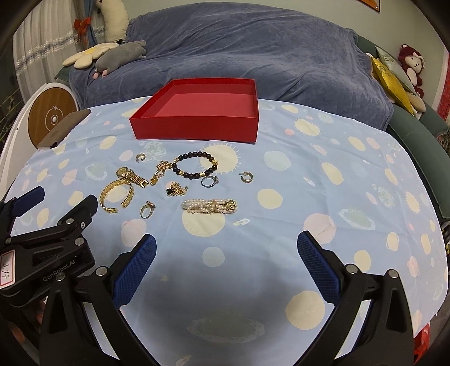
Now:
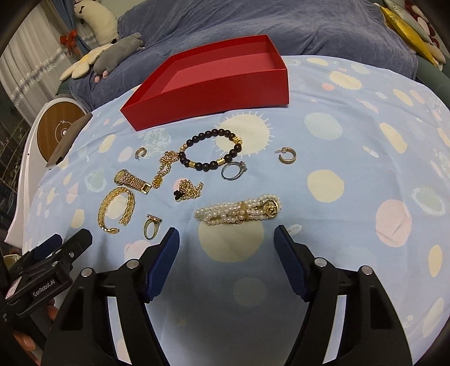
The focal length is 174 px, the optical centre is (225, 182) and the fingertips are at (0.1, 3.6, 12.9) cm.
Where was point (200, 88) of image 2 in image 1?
[195, 120]
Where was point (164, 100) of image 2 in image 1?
[165, 122]
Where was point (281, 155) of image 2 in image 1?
[242, 176]
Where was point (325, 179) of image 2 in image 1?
[270, 194]
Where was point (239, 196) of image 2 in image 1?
[211, 197]
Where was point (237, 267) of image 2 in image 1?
[206, 240]
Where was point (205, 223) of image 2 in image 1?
[187, 211]
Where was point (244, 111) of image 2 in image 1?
[223, 142]
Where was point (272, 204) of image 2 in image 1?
[232, 203]
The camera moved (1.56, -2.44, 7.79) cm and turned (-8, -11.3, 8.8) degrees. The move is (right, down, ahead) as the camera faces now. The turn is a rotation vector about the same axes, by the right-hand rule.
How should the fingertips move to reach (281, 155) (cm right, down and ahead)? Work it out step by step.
In image 1: (242, 176)
Lens distortion: too large to triangulate
Depth by eye ≈ 15.9 cm
Right of the camera ≈ 5.4 cm
Down from the camera ≈ -2.6 cm
Offset = (right, down, depth) − fingertips = (5.4, -2.6, 15.9) − (0.1, 3.6, 12.9) = (5.3, -6.2, 3.0) cm
Between the fingers? no
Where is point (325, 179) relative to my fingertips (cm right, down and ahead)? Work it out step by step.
In image 1: (270, 194)
Lens distortion: too large to triangulate
Depth by eye ≈ 13.5 cm
Right of the camera ≈ 8.9 cm
Down from the camera ≈ -0.3 cm
Offset = (right, down, depth) − fingertips = (8.9, -0.3, 13.5) − (0.1, 3.6, 12.9) = (8.8, -3.9, 0.6) cm
Between the fingers? no
